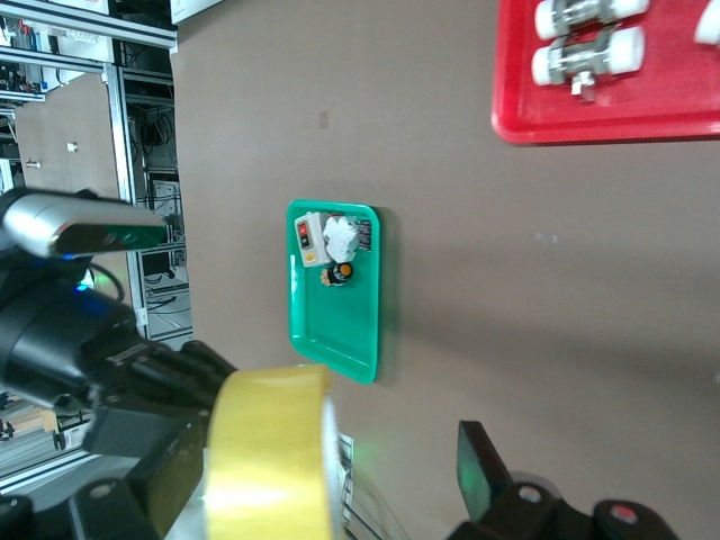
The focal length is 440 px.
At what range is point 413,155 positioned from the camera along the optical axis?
27.33 inches

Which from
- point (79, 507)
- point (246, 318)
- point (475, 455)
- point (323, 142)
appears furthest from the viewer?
point (246, 318)

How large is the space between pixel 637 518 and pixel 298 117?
893 mm

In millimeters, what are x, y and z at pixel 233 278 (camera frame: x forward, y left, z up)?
(1190, 354, -18)

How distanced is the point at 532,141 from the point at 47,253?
51.1 cm

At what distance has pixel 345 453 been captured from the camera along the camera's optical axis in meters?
0.94

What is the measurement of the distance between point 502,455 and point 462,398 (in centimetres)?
9.9

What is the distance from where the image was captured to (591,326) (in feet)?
1.77

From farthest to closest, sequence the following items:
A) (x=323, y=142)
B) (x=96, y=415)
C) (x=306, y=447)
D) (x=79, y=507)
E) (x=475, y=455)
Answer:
(x=323, y=142), (x=96, y=415), (x=306, y=447), (x=475, y=455), (x=79, y=507)

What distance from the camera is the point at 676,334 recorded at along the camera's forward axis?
1.561 feet

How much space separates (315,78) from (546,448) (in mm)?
744

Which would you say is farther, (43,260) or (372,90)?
(372,90)

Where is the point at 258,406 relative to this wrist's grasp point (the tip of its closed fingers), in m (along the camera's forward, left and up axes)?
(0.059, 0.043, -0.010)

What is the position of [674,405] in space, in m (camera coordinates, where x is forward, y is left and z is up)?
(0.487, -0.352, -0.151)

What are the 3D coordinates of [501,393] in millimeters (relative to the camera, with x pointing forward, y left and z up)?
(645, -205, -181)

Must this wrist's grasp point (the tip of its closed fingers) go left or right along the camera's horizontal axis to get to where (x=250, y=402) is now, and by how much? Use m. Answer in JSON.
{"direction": "left", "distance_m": 0.047}

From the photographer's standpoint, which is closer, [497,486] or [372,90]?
[497,486]

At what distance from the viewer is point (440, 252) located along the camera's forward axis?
68.5 cm

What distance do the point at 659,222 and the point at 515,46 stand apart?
26.6cm

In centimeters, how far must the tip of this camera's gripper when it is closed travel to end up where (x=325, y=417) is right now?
6.4

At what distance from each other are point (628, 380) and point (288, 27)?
2.788 feet

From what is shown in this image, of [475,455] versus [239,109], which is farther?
[239,109]

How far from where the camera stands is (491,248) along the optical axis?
621mm

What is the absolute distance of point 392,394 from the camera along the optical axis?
2.663 feet

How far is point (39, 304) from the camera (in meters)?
0.25

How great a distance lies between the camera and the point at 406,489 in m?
0.82

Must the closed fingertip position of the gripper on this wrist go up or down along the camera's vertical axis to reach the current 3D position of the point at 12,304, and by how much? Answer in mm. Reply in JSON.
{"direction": "up", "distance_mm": 41}
